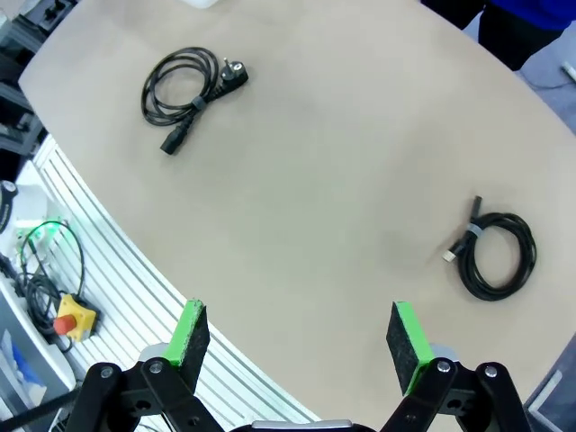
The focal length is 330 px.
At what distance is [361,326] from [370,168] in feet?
0.674

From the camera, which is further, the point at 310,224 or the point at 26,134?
the point at 26,134

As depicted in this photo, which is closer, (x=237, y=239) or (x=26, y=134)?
(x=237, y=239)

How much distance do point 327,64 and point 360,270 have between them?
0.969 feet

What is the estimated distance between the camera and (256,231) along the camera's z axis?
42.8 centimetres

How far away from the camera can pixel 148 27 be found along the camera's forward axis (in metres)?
0.486

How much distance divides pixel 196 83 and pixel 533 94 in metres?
0.542

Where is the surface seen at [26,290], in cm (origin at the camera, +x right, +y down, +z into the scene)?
(-65.8, 16.7, 61.9)

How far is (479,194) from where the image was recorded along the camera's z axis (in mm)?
392

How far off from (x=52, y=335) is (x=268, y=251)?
64.4 centimetres

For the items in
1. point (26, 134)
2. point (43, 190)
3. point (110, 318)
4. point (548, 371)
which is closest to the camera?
point (548, 371)

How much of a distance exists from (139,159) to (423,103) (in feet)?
1.404

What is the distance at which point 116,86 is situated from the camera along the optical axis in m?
0.481

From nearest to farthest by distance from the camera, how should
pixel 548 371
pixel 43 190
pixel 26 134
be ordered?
pixel 548 371 < pixel 43 190 < pixel 26 134

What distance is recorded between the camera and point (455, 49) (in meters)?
0.410

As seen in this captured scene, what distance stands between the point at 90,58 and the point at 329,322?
0.643m

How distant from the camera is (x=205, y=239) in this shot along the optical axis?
0.436 metres

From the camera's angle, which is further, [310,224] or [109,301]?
[109,301]

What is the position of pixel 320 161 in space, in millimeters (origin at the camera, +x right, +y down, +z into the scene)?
(44, -82, 424)

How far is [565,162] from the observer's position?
37.3 centimetres

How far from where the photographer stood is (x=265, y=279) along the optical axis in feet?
1.382

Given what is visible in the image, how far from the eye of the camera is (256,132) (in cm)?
43.9

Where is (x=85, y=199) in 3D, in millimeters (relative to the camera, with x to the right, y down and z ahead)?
(-458, -56, 638)
